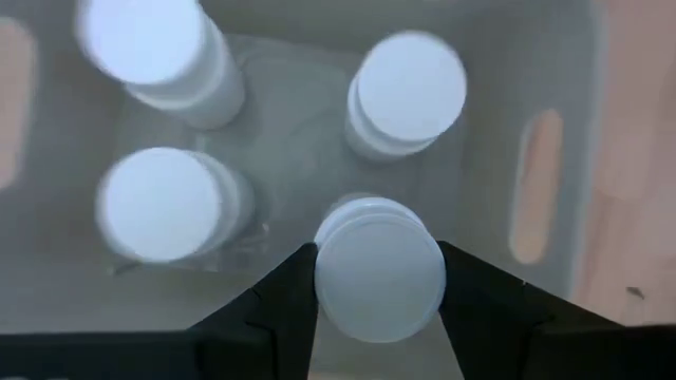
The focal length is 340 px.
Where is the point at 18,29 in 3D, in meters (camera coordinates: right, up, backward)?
(-0.112, 0.057, -0.118)

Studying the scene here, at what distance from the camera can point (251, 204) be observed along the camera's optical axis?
0.165 m

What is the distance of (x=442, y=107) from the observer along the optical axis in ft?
0.375

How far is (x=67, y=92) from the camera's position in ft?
0.455

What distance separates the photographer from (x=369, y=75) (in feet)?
0.363

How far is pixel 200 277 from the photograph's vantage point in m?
0.176

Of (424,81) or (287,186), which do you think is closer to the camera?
(424,81)

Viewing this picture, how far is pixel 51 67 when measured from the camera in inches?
5.11

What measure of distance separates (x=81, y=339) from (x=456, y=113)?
112 mm

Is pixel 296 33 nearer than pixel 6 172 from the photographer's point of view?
No

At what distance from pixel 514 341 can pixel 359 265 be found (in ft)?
0.127

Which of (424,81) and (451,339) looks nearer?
(451,339)

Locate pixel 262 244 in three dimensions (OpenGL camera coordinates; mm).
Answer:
(-41, -27, -180)

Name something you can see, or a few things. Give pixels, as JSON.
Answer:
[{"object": "basket wall", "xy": [496, 63]}]

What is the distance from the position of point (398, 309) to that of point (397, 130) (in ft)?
0.185

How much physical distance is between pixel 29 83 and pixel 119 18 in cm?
5.6

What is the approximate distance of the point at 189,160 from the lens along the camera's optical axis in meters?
0.107

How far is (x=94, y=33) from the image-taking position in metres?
0.102
